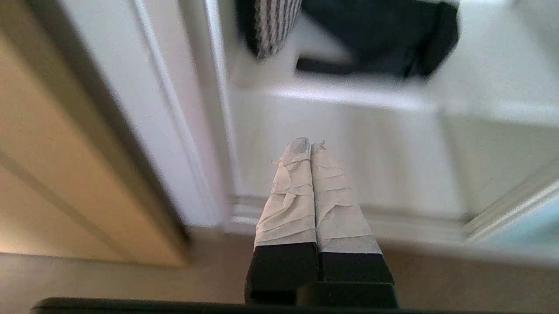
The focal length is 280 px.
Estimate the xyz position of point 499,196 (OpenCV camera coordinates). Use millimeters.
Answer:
(626, 105, 802)

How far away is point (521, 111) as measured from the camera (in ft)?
1.798

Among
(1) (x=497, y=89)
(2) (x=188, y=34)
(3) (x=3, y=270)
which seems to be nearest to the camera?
(2) (x=188, y=34)

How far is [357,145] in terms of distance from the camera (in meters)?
1.067

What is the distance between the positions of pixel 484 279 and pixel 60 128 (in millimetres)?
1131

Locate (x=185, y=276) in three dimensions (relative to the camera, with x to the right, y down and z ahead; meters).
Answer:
(-0.277, 0.341, 0.825)

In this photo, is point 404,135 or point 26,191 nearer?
point 26,191

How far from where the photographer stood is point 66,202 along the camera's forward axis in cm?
51.7

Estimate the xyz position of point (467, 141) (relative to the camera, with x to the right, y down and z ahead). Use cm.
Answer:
(65.6, -6.4, 98.7)

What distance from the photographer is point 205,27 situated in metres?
0.454

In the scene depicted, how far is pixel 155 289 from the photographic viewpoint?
801 millimetres

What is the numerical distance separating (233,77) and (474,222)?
823 mm

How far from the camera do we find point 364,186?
3.169 ft

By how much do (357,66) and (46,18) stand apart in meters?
0.481

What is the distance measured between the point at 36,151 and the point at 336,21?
1.911ft

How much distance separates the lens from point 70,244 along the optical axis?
72.2cm

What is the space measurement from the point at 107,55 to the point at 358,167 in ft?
2.716

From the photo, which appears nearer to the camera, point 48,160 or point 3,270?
point 48,160

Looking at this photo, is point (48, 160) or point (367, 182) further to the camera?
point (367, 182)

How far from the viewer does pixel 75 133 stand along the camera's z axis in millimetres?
361

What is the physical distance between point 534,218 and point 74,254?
1.234m

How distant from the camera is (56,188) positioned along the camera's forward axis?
1.565 feet

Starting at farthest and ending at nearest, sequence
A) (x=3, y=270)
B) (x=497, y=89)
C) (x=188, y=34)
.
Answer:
1. (x=3, y=270)
2. (x=497, y=89)
3. (x=188, y=34)
